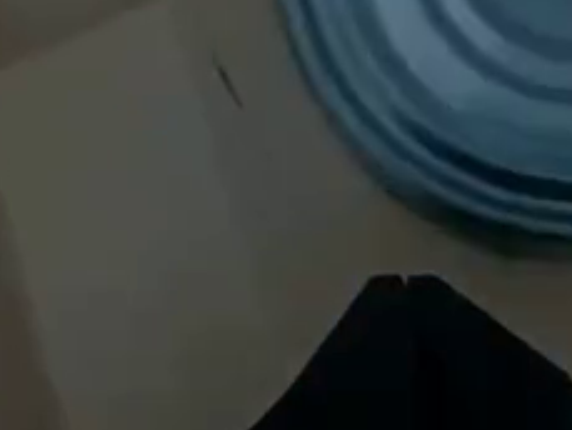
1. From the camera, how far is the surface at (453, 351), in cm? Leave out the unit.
8.0
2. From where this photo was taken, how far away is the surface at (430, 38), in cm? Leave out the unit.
10.9
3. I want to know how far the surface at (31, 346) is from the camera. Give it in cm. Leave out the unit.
14.2
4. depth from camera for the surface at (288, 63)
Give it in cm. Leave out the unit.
13.5
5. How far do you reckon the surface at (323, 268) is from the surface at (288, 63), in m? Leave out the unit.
0.035
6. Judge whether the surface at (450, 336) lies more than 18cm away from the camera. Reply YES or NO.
NO
